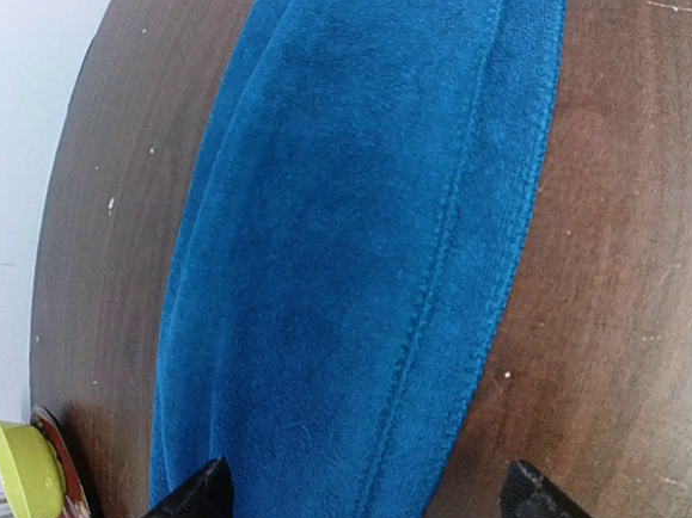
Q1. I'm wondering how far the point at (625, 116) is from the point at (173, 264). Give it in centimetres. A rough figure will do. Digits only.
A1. 19

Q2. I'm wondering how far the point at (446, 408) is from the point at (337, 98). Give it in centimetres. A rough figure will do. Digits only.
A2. 12

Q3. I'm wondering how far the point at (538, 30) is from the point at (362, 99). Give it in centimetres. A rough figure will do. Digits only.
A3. 7

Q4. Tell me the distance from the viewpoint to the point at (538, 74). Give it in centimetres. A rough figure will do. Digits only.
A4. 11

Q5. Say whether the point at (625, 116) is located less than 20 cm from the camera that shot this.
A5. Yes.

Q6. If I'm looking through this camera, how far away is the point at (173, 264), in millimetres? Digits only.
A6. 178

